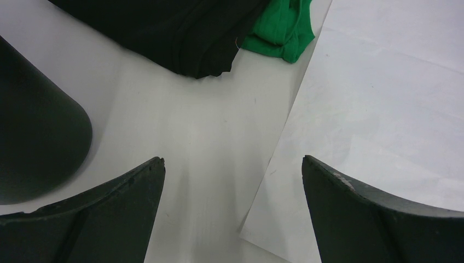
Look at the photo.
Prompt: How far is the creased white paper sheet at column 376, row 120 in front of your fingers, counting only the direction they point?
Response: 71 mm

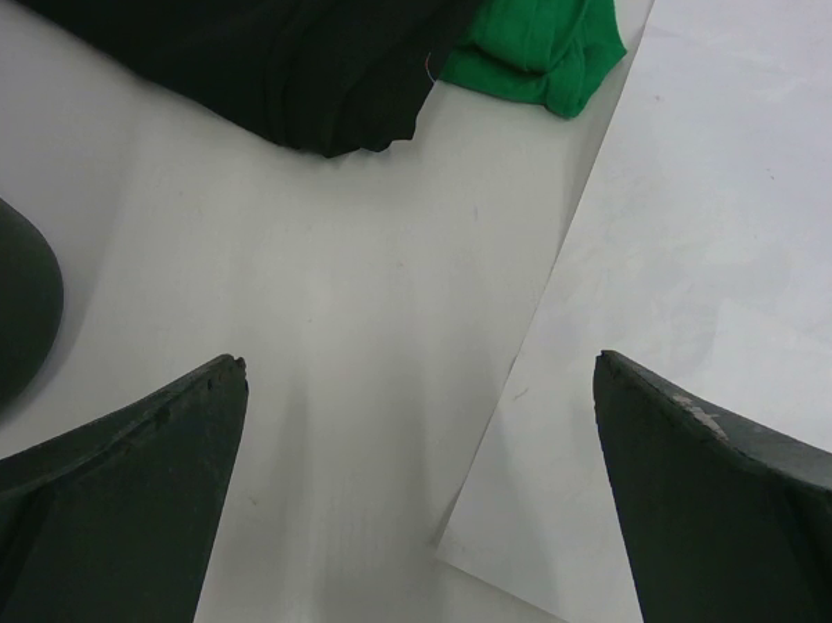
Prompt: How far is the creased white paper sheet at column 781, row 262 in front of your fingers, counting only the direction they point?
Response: 71 mm

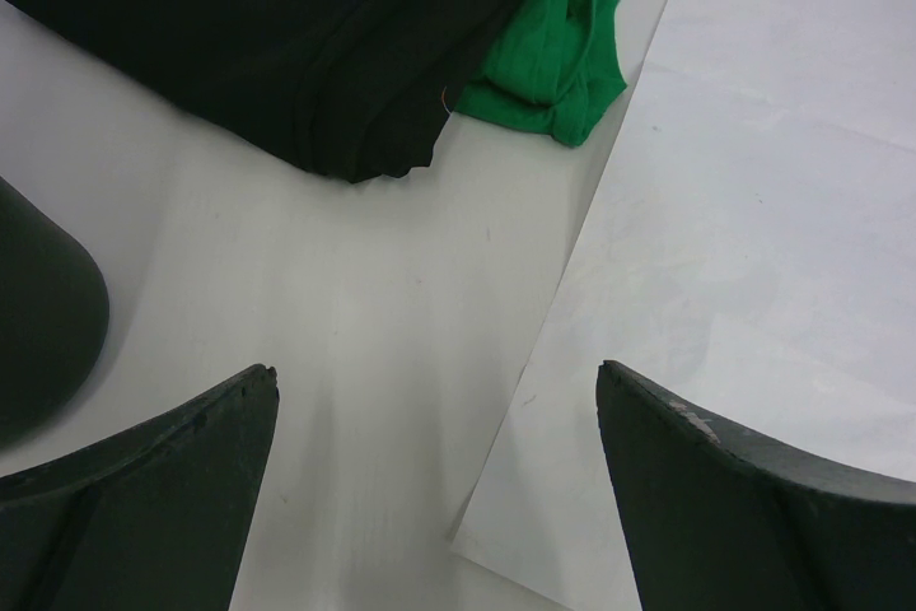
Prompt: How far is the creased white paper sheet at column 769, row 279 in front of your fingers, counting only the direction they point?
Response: 71 mm

